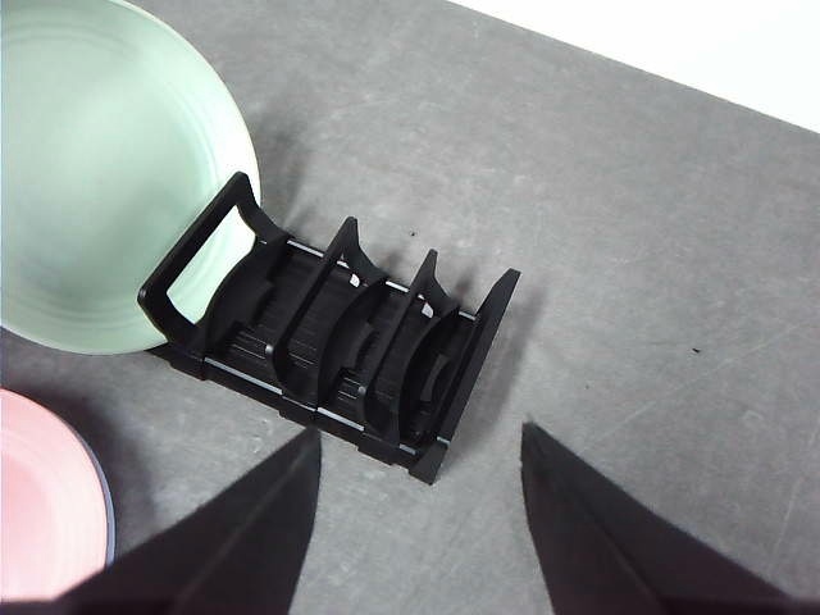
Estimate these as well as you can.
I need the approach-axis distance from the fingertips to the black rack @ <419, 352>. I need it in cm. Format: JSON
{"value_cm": 23}
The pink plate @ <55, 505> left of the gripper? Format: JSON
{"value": true}
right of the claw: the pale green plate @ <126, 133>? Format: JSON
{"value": false}
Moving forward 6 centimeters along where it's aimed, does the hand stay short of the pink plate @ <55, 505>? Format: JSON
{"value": true}
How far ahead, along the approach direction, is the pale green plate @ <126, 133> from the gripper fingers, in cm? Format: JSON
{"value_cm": 27}
